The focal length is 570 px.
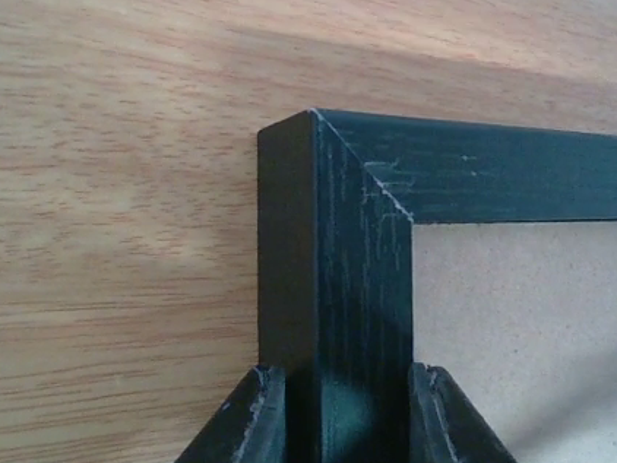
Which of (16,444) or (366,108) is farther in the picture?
(366,108)

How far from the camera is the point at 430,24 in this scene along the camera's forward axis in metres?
0.128

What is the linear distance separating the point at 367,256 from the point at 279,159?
23 millimetres

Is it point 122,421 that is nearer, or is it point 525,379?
point 122,421

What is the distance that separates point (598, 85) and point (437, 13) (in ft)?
0.188

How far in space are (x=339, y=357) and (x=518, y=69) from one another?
3.60 inches

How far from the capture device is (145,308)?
10.2 cm

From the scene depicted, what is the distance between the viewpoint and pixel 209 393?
0.107 m

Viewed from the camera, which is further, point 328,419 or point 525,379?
point 525,379

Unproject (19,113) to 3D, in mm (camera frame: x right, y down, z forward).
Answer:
(-46, -19, 93)

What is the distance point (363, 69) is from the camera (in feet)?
0.394

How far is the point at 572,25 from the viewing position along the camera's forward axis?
5.83 inches

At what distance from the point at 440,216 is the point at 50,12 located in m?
0.074

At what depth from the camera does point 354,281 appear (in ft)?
0.301

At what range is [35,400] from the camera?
95 mm

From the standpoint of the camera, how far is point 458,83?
5.16 inches

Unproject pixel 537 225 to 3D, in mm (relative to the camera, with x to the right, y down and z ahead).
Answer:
(56, -1, 137)

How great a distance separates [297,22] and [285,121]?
0.028m

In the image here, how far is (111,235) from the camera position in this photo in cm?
9.9

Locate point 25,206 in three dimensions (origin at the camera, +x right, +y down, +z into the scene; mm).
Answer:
(-45, -4, 94)

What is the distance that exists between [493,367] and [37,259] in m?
0.098
